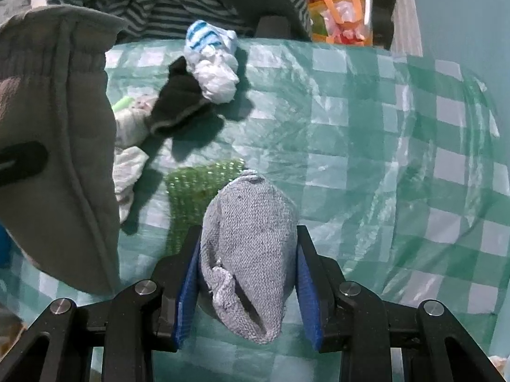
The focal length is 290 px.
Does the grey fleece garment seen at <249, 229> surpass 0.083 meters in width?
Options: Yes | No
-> No
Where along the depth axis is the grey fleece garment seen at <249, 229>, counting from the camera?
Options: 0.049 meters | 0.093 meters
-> 0.093 meters
